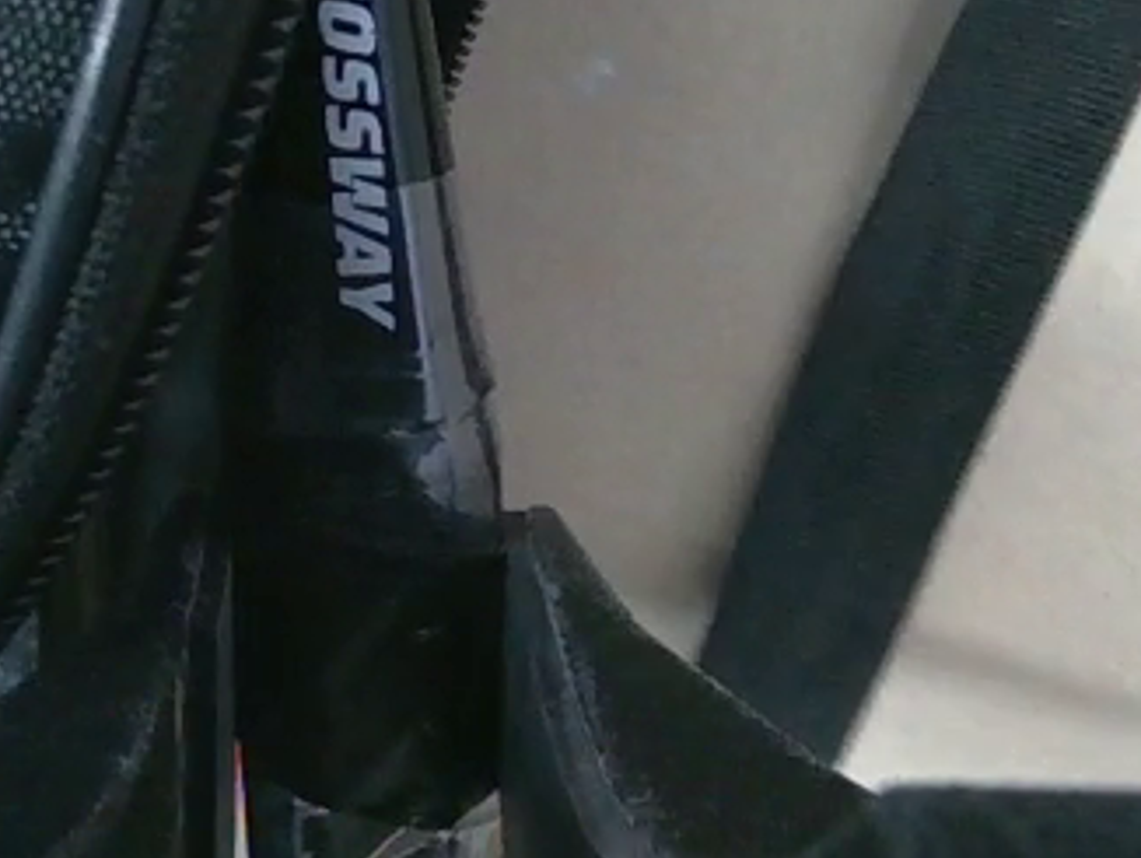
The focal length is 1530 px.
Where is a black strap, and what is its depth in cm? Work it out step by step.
Location: (950, 302)
Edge pixels: (936, 67), (1117, 141)
Apparent span = √((1117 - 936)² + (141 - 67)²) = 196 px
Physical span ≈ 1.7 cm
Distance from the camera = focal length · physical span / apparent span = 1530 · 1.7 / 196 = 13.3 cm
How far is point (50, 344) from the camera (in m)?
0.102
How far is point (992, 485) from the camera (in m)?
0.152
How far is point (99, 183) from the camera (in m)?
0.101
